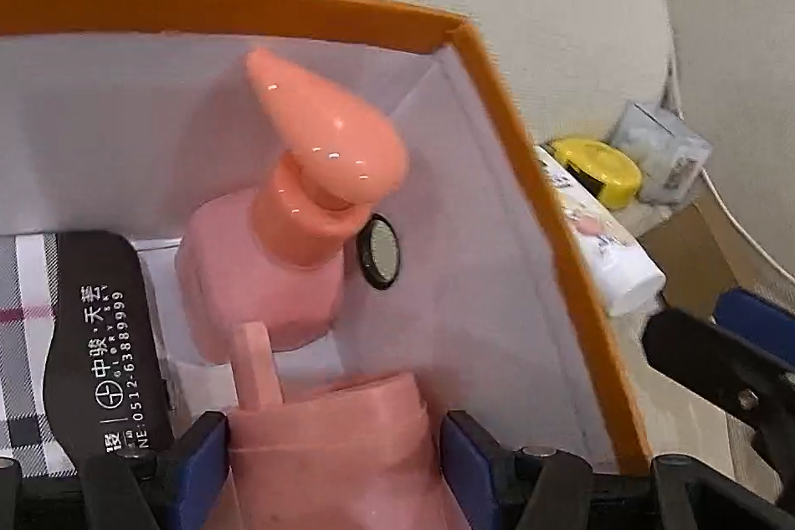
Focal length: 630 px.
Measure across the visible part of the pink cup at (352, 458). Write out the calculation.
True span ≈ 4.5 cm
Edges: (234, 478), (433, 445)
Span in the image = √((433 - 234)² + (478 - 445)²) = 202 px
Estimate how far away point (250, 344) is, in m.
0.144
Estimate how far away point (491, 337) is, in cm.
14.6
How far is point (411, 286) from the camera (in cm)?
17.0
